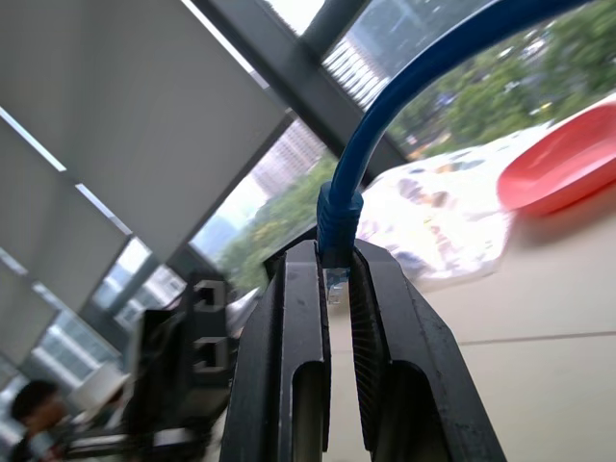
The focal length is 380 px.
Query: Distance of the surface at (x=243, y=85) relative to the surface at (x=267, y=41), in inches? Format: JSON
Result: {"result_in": 5.4}
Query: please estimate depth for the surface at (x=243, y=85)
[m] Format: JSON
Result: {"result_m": 1.116}
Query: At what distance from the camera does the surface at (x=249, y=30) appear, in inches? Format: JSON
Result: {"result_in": 40.4}
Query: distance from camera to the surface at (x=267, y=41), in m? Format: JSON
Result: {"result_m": 1.053}
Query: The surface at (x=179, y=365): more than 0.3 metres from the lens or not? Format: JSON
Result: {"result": false}
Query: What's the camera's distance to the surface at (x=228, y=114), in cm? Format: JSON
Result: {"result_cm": 118.1}
